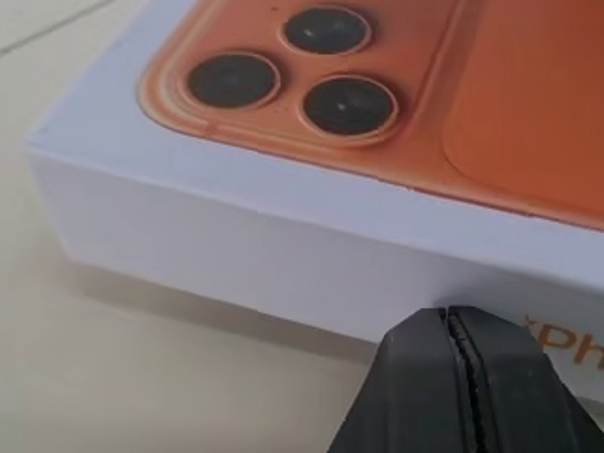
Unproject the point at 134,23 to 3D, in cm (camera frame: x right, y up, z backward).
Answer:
(-2.8, 3.4, -13.0)

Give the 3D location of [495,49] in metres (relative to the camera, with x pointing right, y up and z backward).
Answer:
(0.032, 0.029, -0.121)

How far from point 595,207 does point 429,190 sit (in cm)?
2.2

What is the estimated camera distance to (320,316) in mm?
110

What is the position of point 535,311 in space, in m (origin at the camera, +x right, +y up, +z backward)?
(0.030, -0.011, -0.092)

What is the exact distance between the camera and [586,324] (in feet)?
0.298

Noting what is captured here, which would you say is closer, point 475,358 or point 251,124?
point 475,358

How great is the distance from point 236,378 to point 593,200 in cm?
6.3

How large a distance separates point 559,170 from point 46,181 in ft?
0.238

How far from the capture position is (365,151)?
10.5 centimetres

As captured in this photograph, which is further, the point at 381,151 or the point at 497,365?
the point at 381,151

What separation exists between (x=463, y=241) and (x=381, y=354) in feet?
0.062

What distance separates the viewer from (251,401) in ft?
0.389

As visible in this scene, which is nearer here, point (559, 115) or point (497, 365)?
point (497, 365)

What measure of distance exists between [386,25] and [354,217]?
0.150 feet

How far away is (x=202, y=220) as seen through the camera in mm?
104

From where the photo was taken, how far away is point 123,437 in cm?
11.4

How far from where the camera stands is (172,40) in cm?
12.5

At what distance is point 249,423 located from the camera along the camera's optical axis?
11.4cm

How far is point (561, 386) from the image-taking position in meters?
0.072

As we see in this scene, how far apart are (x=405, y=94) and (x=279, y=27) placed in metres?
0.027
